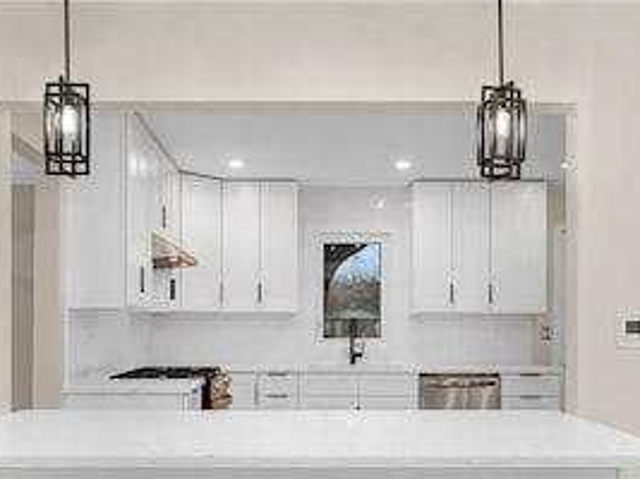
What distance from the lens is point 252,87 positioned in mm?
2922

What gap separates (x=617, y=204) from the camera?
292cm

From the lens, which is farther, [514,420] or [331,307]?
[331,307]

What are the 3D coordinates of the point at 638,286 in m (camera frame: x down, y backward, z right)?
(0.18, -2.89, 1.18)

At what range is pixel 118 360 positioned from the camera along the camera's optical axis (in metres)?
5.24

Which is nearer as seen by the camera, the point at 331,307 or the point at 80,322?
the point at 80,322

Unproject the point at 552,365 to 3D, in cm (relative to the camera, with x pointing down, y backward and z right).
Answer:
(99, -602, 181)

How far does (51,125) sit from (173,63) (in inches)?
26.0

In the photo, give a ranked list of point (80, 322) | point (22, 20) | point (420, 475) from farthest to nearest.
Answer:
point (80, 322) > point (22, 20) > point (420, 475)

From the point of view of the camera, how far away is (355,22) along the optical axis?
2.96 metres

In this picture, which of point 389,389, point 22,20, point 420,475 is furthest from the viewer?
point 389,389

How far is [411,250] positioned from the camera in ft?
20.9

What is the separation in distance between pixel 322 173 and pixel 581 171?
10.2 feet

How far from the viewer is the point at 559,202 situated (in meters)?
6.14

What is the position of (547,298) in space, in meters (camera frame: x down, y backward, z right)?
(0.47, -6.00, 1.76)

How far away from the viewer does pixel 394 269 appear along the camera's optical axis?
252 inches

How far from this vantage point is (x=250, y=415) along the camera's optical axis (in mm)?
2600

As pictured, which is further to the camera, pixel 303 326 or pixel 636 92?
pixel 303 326

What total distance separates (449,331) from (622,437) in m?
4.12

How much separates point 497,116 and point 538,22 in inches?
28.1

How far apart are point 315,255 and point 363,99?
11.7 feet

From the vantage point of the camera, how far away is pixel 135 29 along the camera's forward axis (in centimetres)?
293

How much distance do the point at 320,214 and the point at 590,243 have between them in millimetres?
3690
